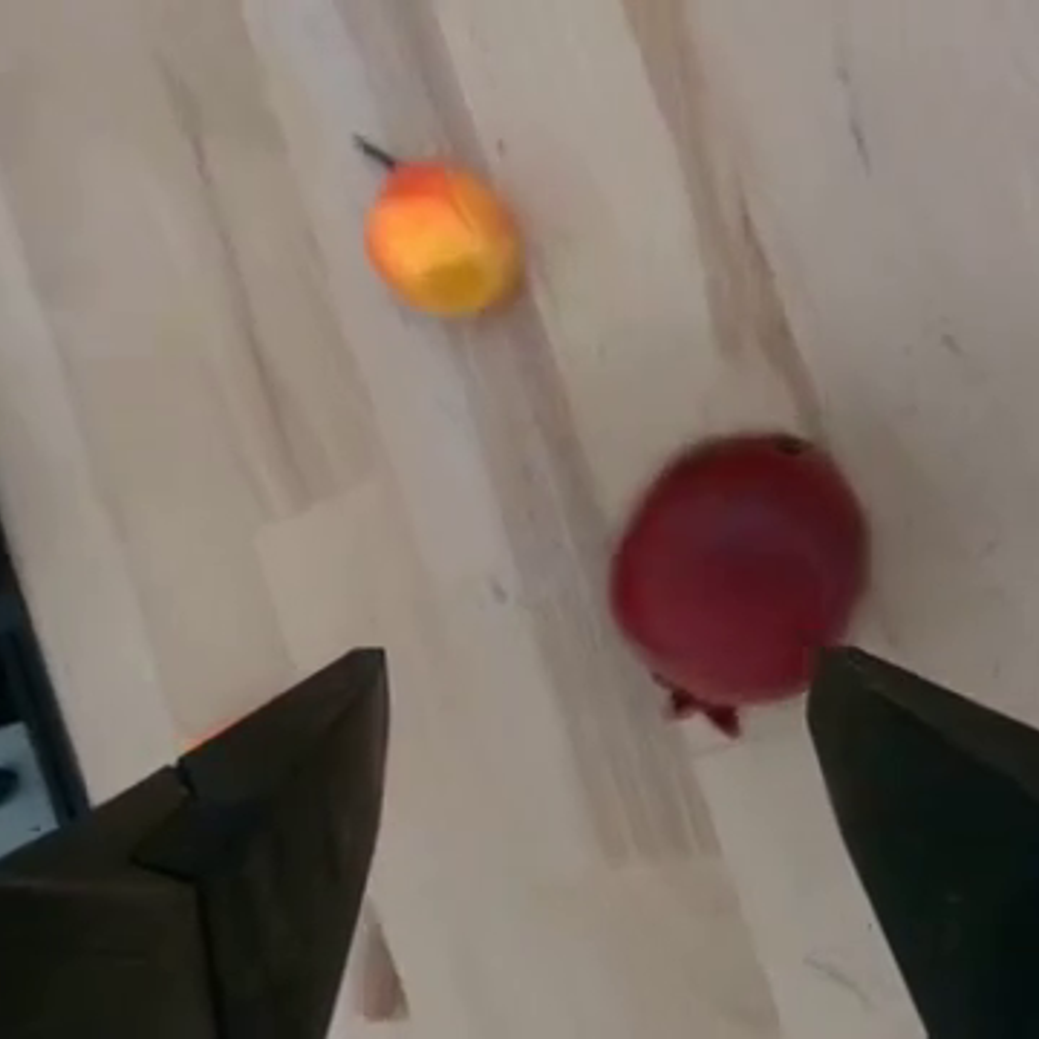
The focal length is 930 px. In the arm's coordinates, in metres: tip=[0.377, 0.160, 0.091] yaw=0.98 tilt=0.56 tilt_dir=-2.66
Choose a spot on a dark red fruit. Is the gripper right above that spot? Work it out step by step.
Dark red fruit: pixel (743, 549)
Spot straight below the gripper: (708, 616)
Error right in the picture: about 0.005 m
Error up in the picture: about 0.011 m
Picture right, in the arm's axes = (cos(yaw), sin(yaw)) = (cos(0.98), sin(0.98)) = (0.557, 0.830)
Picture up, in the arm's axes = (-sin(yaw), cos(yaw)) = (-0.830, 0.557)
Move = error right * picture right + error up * picture up = 0.005 * (0.557, 0.830) + 0.011 * (-0.830, 0.557) = (-0.006, 0.010) m
New position = tip + move = (0.377, 0.160) + (-0.006, 0.010) = (0.371, 0.170) m
Length of the move = sqrt((-0.006)^2 + 0.010^2) = 0.012 m
Lined up (within 0.02 m)? 0.012 < 0.02, so yes
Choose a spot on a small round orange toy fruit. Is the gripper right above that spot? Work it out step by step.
Small round orange toy fruit: pixel (440, 229)
Spot straight below the gripper: (708, 616)
Error right in the picture: about -0.057 m
Error up in the picture: about 0.067 m
Picture right, in the arm's axes = (cos(yaw), sin(yaw)) = (cos(0.98), sin(0.98)) = (0.557, 0.830)
Picture up, in the arm's axes = (-sin(yaw), cos(yaw)) = (-0.830, 0.557)
Move = error right * picture right + error up * picture up = -0.057 * (0.557, 0.830) + 0.067 * (-0.830, 0.557) = (-0.087, -0.010) m
New position = tip + move = (0.377, 0.160) + (-0.087, -0.010) = (0.290, 0.150) m
Length of the move = sqrt((-0.087)^2 + (-0.010)^2) = 0.088 m
Lined up (within 0.02 m)? 0.088 >= 0.02, so no
